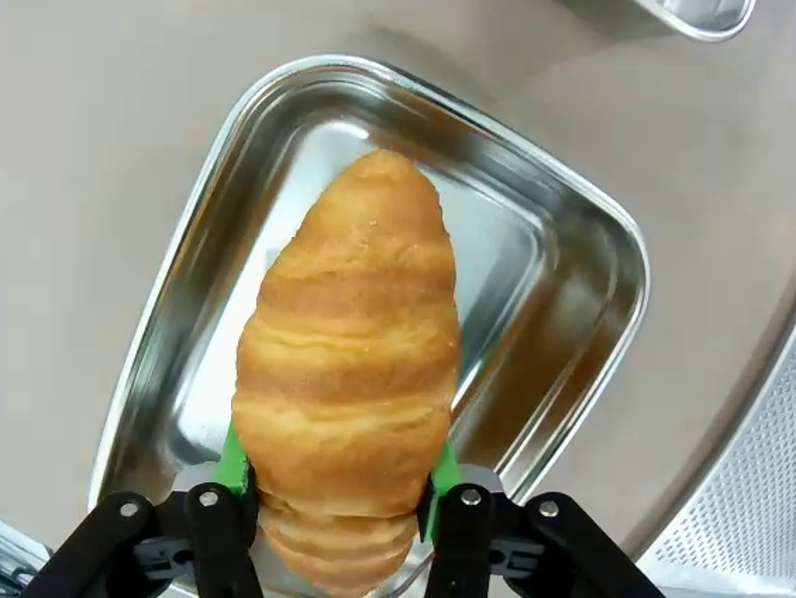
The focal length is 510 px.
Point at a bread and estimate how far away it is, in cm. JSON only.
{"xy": [348, 346], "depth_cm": 10.4}
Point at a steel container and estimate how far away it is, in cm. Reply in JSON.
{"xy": [536, 253], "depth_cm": 17.7}
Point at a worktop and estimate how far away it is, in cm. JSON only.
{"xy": [37, 90], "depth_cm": 16.5}
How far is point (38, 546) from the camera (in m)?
0.41
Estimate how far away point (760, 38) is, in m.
0.15
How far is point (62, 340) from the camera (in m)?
0.19
